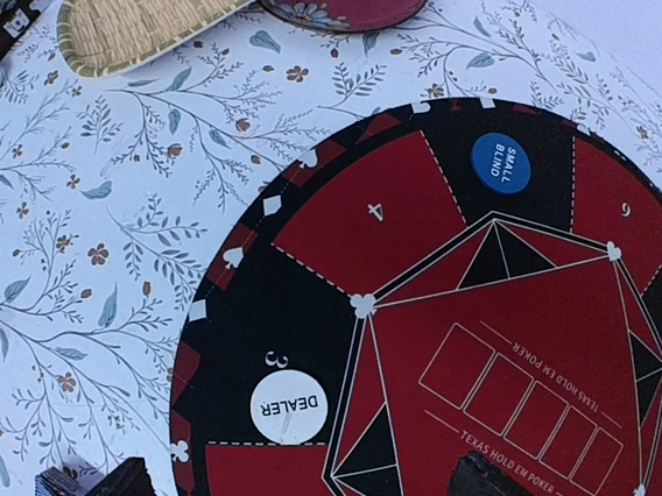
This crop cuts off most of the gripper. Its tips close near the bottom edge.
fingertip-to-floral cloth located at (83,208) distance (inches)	10
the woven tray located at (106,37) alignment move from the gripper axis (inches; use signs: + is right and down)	-7, -6
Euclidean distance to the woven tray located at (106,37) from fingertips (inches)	15
